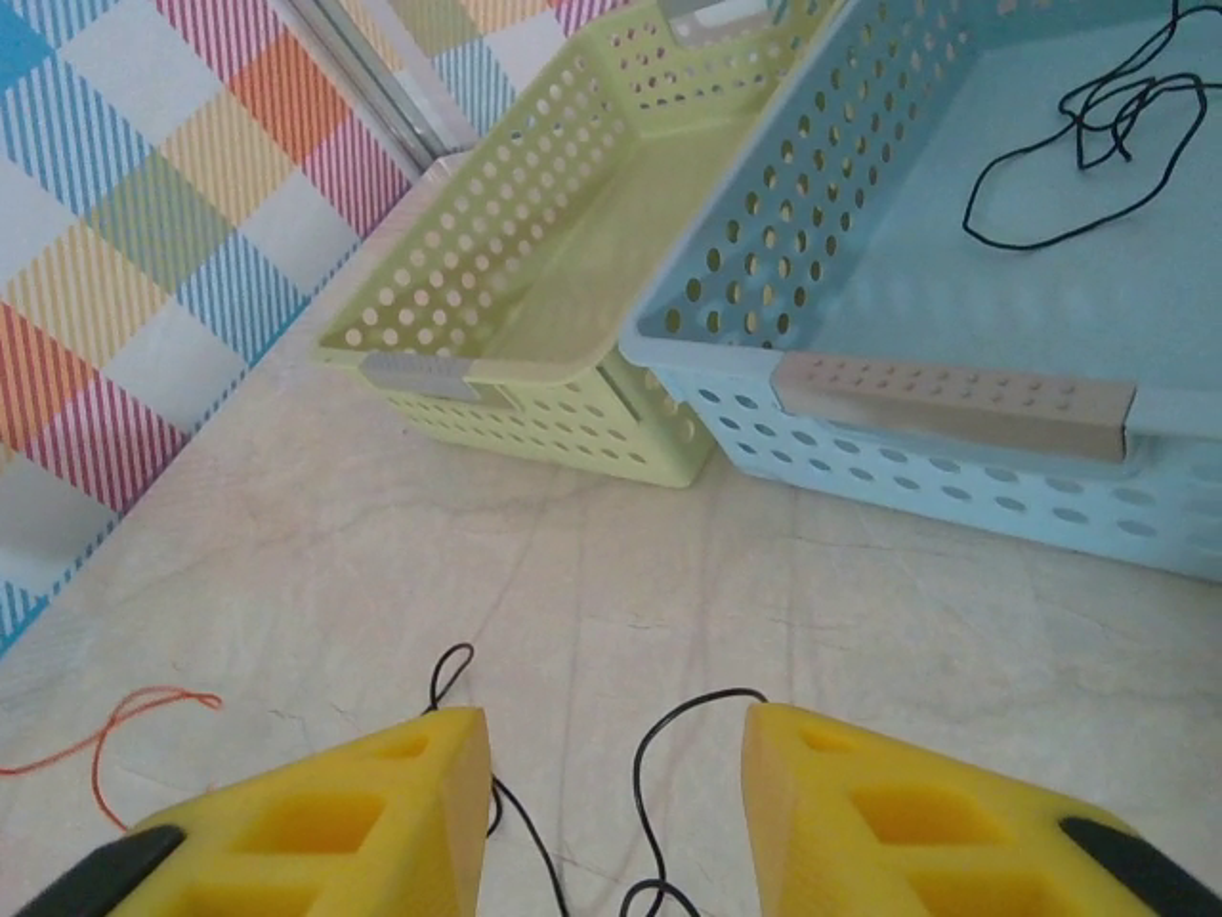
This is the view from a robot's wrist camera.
Prompt: If a printed copy of the photo were rotated by 180 degrees twice, where would the grey handle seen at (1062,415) be, right or left?
A: right B: left
Response: A

Prompt: If someone accidentally deleted half the image and the part of the smooth blue plastic basket seen at (995,440) survived, which half went, right or left?
A: right B: left
Response: B

